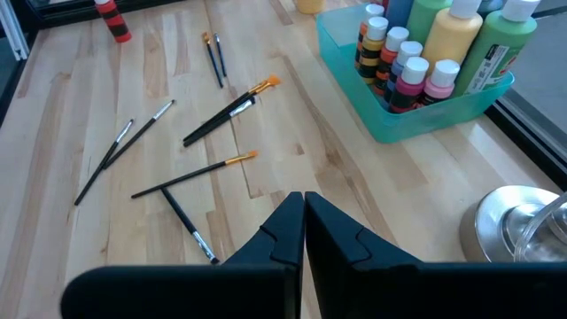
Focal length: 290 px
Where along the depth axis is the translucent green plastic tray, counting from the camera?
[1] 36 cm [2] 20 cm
[1]
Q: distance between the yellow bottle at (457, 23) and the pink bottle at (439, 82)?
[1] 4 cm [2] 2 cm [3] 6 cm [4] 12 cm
[3]
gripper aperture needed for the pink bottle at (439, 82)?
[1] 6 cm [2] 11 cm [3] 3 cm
[3]
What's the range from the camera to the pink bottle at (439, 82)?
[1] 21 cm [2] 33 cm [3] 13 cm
[2]
